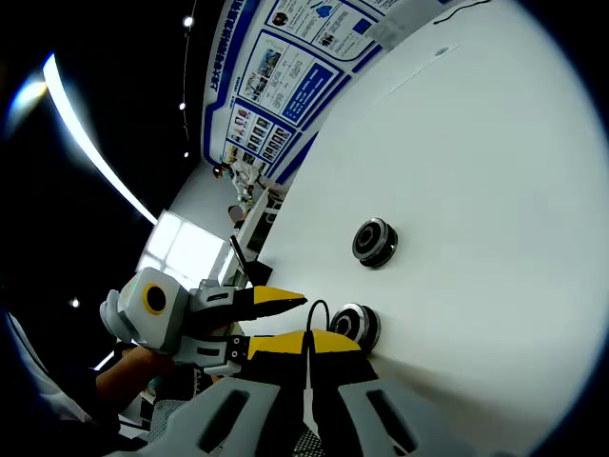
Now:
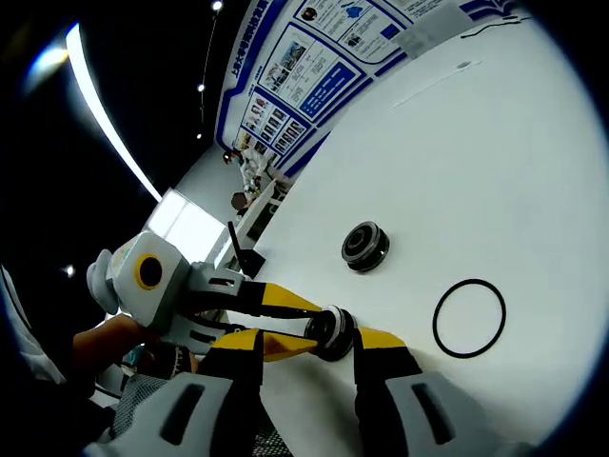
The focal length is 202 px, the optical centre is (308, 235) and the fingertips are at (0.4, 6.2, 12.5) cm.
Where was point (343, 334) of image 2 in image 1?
[369, 329]
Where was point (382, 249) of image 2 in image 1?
[391, 244]
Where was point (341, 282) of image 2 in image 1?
[356, 280]
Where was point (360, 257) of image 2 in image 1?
[372, 253]
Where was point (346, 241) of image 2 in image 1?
[356, 239]
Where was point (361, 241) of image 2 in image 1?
[370, 238]
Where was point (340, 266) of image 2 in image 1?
[353, 264]
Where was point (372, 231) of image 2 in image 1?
[380, 227]
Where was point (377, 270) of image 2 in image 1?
[389, 264]
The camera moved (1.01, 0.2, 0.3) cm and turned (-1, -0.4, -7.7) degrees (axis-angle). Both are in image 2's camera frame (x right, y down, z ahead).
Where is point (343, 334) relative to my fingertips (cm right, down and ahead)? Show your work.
Same point in image 1: (369, 329)
Lens distortion: too large to triangulate
Depth ≈ 12.6 cm
Right of the camera ≈ 2.4 cm
Down from the camera ≈ 6.8 cm
From the fingertips = (right, down, depth) - fingertips = (2.4, 6.8, 12.6) - (0.4, 6.2, 12.5) = (2.0, 0.6, 0.1) cm
Would the fingertips close on that exact spot? maybe
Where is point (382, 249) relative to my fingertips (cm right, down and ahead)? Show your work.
Same point in image 1: (391, 244)
Lens distortion: small
With the camera's turn undone = (391, 244) rotated by (1, 0.4, 7.7) degrees = (391, 252)
Parallax in x = 391 - 382 = 9 px, too small to triangulate
Depth ≈ 15.6 cm
Right of the camera ≈ 6.0 cm
Down from the camera ≈ 1.2 cm
From the fingertips = (right, down, depth) - fingertips = (6.0, 1.2, 15.6) - (0.4, 6.2, 12.5) = (5.6, -5.0, 3.1) cm
Would the fingertips close on that exact spot? no
